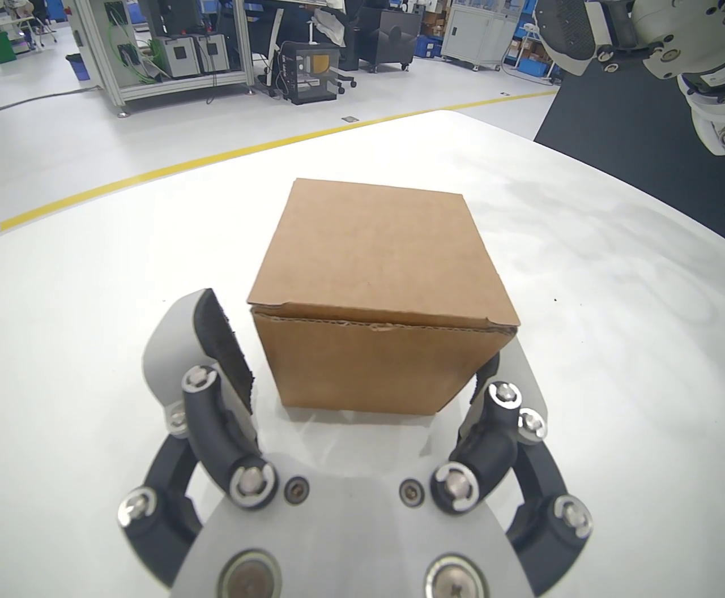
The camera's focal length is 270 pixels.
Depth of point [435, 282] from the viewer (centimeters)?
About 8.5 centimeters from the camera.

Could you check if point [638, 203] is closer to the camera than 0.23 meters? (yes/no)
no

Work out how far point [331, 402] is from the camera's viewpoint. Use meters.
I'd estimate 0.130 meters.

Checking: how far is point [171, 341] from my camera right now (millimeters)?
Approximately 82 millimeters.

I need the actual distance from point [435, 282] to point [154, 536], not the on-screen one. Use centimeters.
Approximately 9.9 centimeters.

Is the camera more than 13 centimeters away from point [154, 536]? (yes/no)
no

